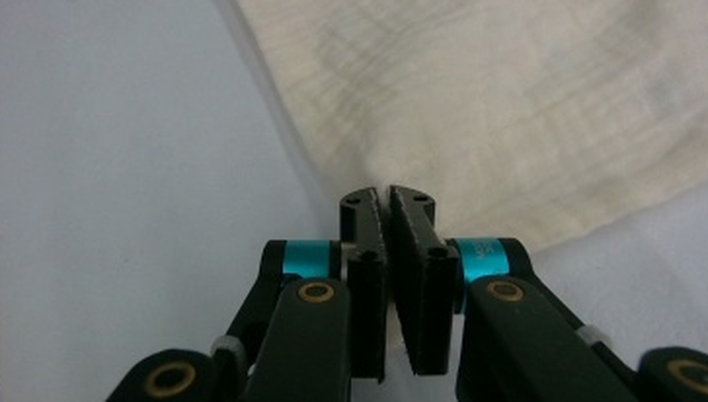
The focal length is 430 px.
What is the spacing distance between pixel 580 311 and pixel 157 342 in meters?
0.108

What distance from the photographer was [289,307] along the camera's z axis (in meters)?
0.065

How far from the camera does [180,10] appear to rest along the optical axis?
16.3 centimetres

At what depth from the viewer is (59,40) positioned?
162 mm

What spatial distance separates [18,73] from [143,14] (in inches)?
2.03

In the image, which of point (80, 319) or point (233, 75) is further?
point (233, 75)

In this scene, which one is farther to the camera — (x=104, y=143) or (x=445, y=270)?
(x=104, y=143)

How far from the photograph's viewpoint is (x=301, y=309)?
0.064m

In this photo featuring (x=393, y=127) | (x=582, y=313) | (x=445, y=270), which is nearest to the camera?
(x=445, y=270)

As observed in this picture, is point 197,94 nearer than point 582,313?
No

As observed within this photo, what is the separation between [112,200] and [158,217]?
1.8 centimetres

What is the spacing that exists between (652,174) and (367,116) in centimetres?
8.2

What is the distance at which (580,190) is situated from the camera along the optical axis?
4.71 inches

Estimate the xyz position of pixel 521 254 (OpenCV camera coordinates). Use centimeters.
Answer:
(3.2, 1.0, 8.2)

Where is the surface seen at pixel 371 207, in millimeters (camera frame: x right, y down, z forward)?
(4, 2, 94)

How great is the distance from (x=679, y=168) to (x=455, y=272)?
0.087 metres

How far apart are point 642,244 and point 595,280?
0.017 metres

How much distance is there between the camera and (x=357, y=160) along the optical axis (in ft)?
0.420

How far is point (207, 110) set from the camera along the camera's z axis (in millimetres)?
141

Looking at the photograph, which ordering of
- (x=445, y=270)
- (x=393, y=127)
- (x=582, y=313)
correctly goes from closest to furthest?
(x=445, y=270), (x=582, y=313), (x=393, y=127)

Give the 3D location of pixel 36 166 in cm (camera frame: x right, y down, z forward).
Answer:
(-10.6, -1.1, 13.7)

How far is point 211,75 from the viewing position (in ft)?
0.483

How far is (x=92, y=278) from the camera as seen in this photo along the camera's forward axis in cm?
11.8
